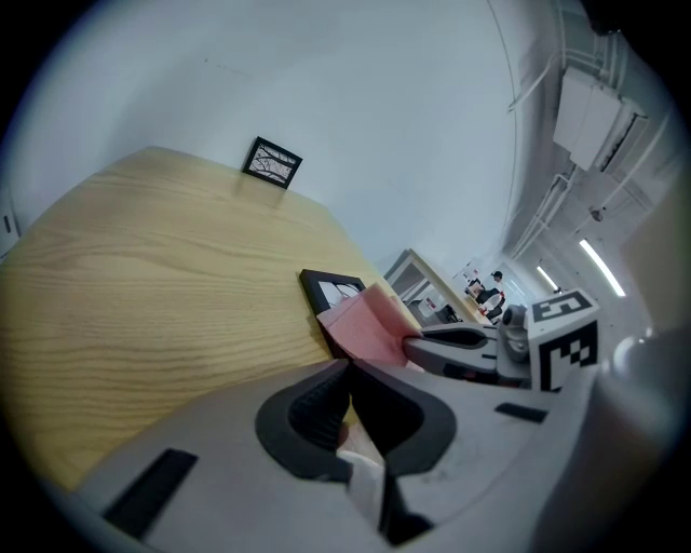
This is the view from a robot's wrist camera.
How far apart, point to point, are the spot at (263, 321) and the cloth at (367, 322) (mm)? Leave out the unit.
106
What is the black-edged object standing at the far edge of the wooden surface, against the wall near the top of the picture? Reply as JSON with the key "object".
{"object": "picture frame"}
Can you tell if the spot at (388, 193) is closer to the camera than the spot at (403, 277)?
yes
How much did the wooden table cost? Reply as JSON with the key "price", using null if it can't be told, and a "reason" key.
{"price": null, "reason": "The photo doesn't show what the table cost."}
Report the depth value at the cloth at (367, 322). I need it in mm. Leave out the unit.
175
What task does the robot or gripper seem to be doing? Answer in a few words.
Wiping a picture frame with a cloth
